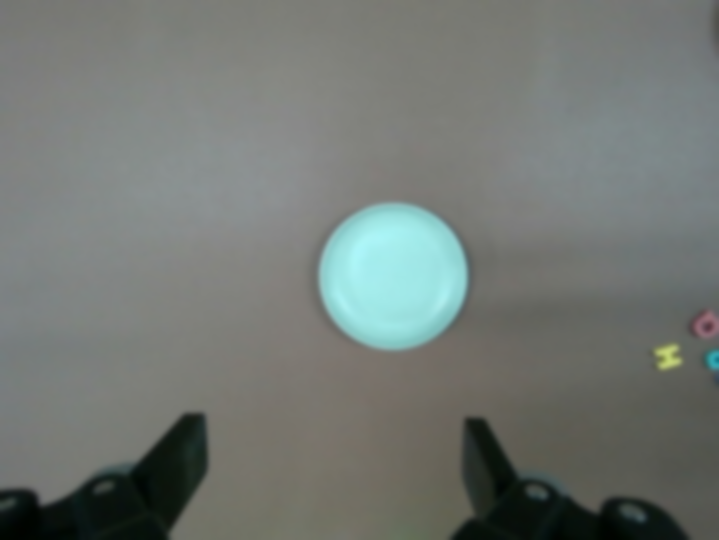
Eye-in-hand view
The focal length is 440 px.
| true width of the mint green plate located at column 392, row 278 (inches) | 7.9 |
